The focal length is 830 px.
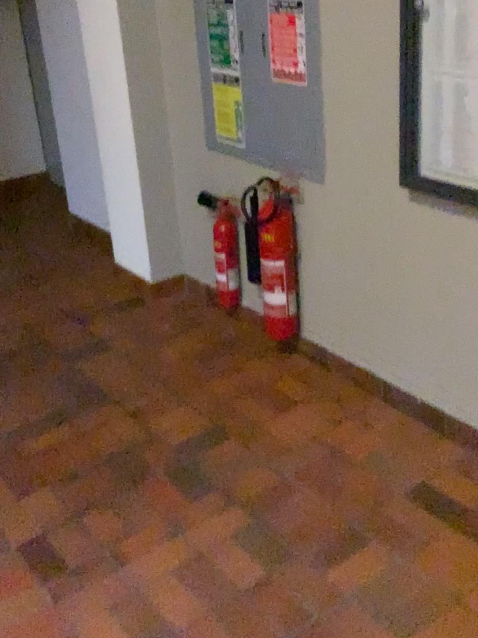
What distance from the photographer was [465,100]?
7.68 feet

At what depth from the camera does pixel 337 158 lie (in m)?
2.91

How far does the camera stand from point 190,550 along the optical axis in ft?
8.21

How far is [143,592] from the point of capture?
2.37 metres

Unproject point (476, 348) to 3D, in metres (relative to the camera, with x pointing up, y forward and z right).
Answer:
(-0.09, 2.64, 0.76)

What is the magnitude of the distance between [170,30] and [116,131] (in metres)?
0.56

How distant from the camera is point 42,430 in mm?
3125

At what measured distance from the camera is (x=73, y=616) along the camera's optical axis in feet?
7.59

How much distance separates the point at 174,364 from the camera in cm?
348

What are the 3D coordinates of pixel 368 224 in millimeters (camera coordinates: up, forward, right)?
(330, 2882, 454)

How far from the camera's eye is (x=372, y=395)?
313 cm

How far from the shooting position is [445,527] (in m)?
2.49

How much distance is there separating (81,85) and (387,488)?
281 cm

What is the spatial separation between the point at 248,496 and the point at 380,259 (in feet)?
3.01

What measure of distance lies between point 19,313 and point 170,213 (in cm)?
89

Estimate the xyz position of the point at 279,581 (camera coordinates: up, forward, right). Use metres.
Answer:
(-0.72, 2.36, 0.11)

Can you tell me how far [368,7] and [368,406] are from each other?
141 cm
